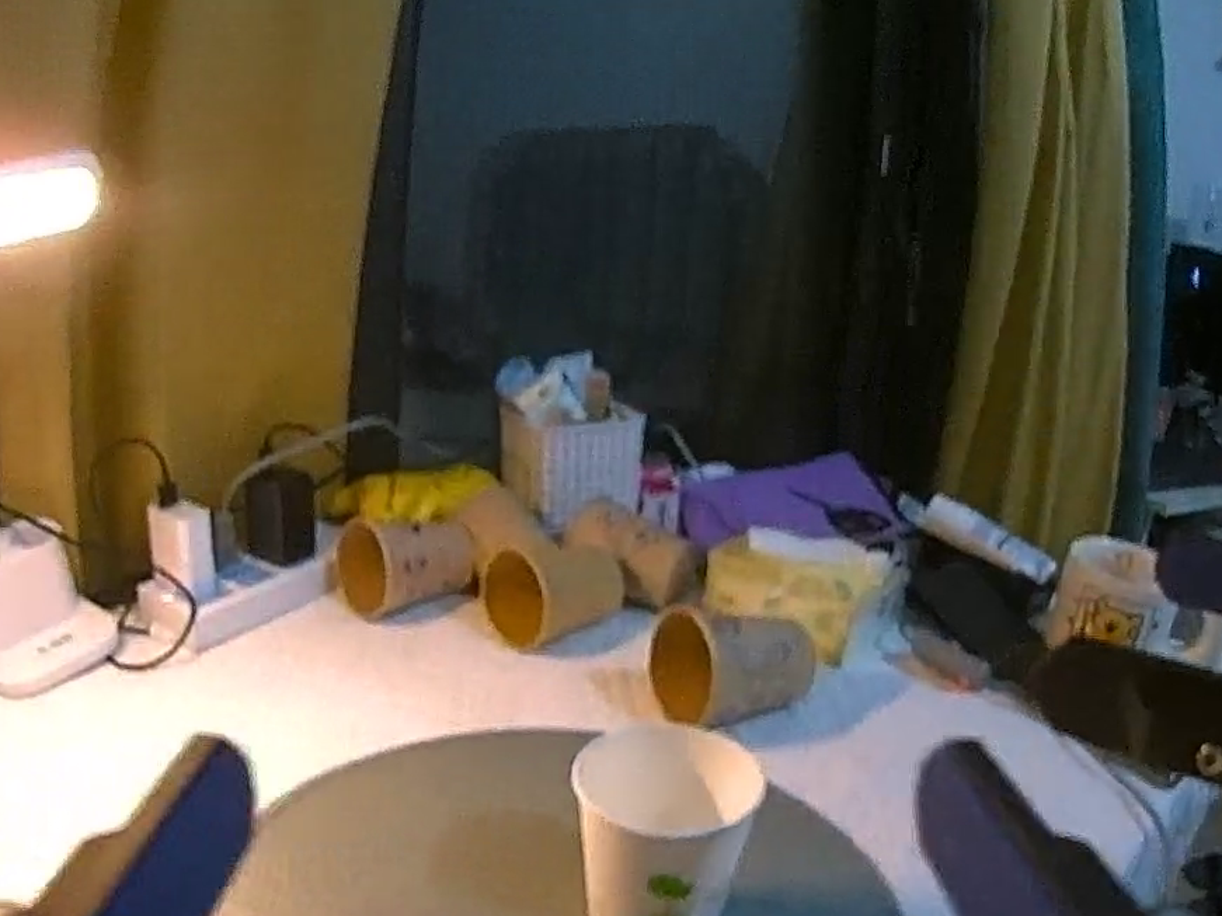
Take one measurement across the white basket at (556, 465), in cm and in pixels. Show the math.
Actual size ≈ 11.8 cm
Opposite edges: (503, 468), (640, 466)
Size in the image = √((640 − 503)² + (468 − 466)²) = 137 px
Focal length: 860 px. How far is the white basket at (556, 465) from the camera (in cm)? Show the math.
Depth = focal length × actual size / size in the image = 860 × 11.8 / 137 = 74.1 cm
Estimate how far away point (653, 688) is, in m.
0.515
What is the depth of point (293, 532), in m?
0.608
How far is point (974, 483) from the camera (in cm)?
120.7
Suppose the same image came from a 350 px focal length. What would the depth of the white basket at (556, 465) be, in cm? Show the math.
Depth = focal length × actual size / size in the image = 350 × 11.8 / 137 = 30.1 cm
